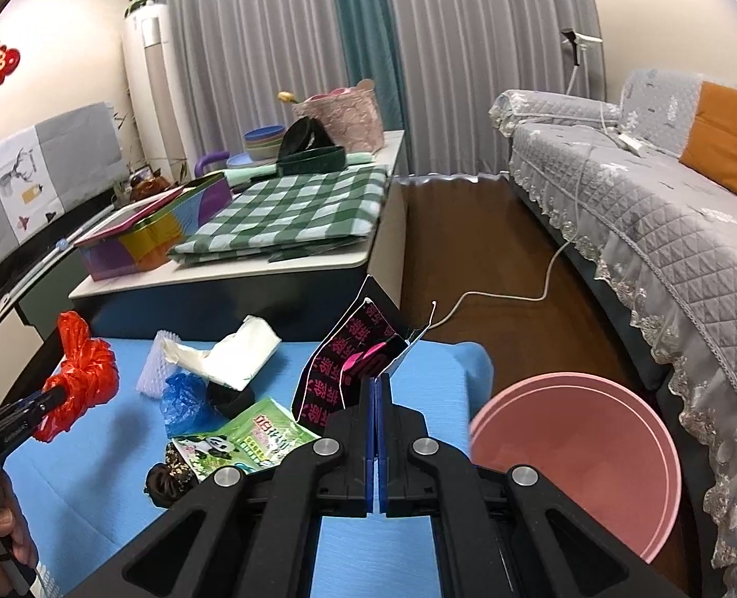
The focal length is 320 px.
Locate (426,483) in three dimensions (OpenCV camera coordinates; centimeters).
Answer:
(1.3, 4.4, 6.5)

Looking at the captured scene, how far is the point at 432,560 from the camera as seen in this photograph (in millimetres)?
157

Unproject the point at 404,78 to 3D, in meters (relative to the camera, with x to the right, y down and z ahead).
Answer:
(0.214, -1.345, 1.583)

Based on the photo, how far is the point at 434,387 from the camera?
11.12 inches

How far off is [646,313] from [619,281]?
0.13m

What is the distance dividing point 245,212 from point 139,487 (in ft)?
1.27

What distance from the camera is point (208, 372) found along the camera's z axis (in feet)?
0.96

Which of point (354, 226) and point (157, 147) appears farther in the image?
point (157, 147)

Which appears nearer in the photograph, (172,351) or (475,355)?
(172,351)

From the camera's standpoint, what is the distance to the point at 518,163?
4.124 feet

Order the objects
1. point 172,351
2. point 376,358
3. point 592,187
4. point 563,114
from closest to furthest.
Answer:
point 376,358
point 172,351
point 592,187
point 563,114

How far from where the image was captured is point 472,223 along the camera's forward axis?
129.0 centimetres

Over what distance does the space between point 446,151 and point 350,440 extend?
2.09m

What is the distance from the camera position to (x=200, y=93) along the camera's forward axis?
1.70 meters

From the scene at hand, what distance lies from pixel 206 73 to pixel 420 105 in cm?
152.1

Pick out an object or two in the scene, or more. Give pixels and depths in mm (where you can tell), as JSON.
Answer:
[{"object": "bubble-wrap sleeve", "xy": [153, 365], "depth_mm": 320}, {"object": "green checked cloth", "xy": [292, 213], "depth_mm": 393}, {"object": "pink bin", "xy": [580, 454], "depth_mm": 316}, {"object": "black-and-pink wrapper", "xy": [353, 351], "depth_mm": 128}, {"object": "small dark hair tie", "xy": [165, 480]}, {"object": "quilted grey sofa", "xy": [657, 217]}]

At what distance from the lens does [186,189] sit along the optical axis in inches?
17.87

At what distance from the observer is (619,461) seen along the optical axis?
0.25 m
